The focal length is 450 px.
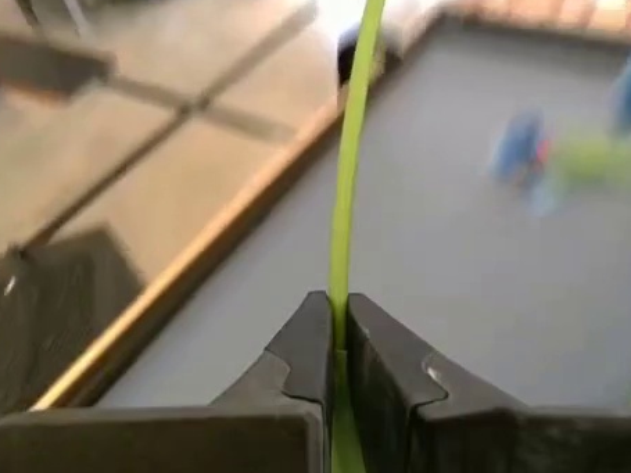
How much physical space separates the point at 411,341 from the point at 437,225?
0.39 metres

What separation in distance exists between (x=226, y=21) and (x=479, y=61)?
247.9 cm

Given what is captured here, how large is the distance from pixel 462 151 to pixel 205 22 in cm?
268.7

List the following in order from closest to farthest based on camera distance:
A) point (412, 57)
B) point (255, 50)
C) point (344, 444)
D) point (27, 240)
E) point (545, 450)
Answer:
point (545, 450) < point (344, 444) < point (412, 57) < point (27, 240) < point (255, 50)

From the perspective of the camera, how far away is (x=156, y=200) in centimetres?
175.6

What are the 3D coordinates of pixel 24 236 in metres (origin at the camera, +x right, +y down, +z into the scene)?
(-1.118, 0.000, 1.666)

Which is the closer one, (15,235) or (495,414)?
(495,414)

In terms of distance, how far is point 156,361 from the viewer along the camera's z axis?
380 mm

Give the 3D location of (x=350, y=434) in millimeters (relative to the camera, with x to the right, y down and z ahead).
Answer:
(7, 42, 95)

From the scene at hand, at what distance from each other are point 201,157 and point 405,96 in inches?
56.90

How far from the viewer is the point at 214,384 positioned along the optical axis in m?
0.36

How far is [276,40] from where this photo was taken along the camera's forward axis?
2.53 m

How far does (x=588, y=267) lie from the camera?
0.40 meters

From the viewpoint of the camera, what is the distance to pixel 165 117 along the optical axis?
6.872 feet

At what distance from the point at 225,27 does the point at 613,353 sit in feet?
9.19

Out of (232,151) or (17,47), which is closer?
(232,151)

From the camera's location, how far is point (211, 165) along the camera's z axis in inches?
73.66

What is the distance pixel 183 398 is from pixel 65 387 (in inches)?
3.85

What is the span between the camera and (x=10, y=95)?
2382 mm

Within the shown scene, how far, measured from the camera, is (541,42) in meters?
0.63

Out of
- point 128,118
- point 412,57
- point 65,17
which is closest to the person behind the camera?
point 412,57

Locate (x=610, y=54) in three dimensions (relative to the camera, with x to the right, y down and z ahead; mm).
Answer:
(378, -233, 587)

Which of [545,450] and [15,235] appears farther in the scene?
[15,235]
